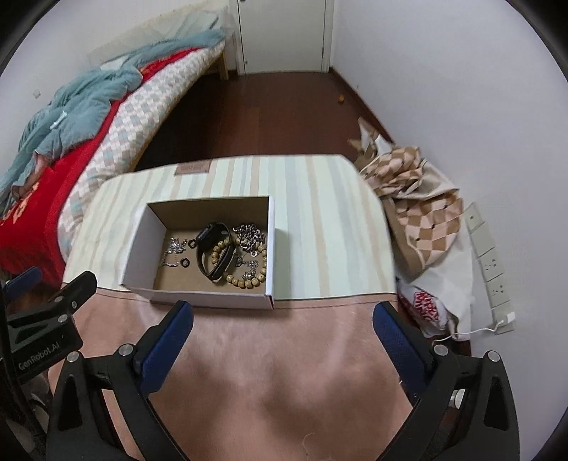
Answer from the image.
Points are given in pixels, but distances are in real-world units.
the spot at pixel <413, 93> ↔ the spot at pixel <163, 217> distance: 108.3 cm
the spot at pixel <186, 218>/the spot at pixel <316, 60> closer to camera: the spot at pixel <186, 218>
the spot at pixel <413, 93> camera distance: 69.7 cm
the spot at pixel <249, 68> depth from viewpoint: 166.9 cm
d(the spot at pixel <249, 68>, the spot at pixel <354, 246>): 225.5 cm
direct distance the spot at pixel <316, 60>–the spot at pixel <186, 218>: 225.7 cm
